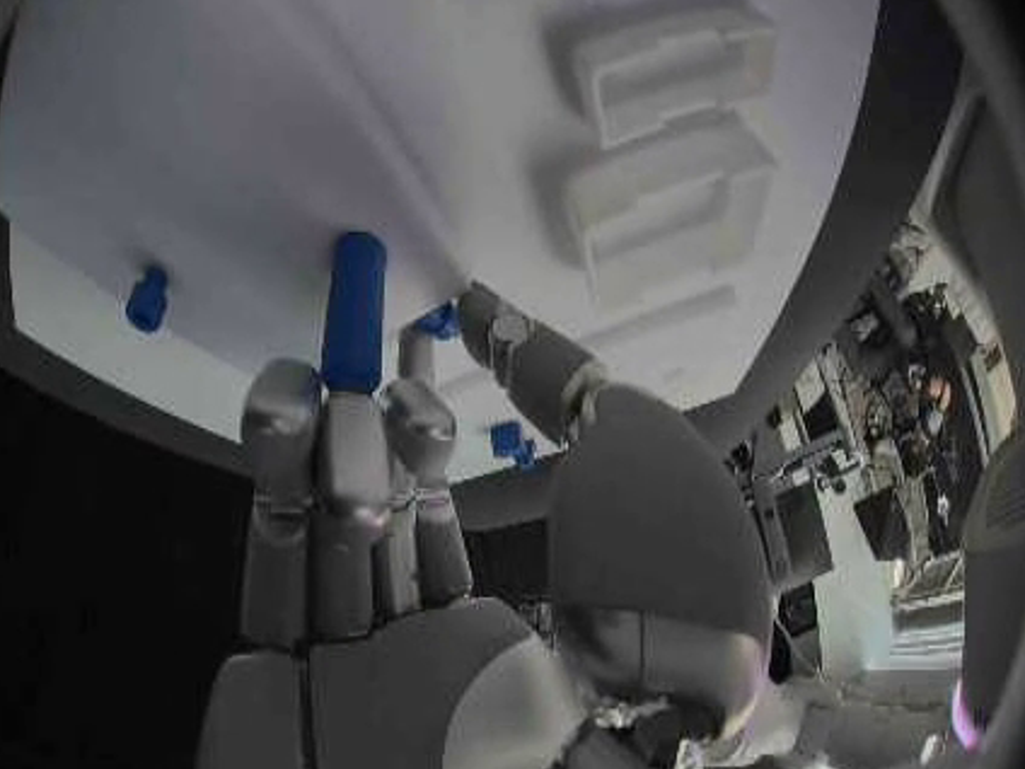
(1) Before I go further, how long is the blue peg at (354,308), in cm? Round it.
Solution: 4 cm.
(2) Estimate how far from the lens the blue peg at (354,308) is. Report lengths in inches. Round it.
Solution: 3 in.
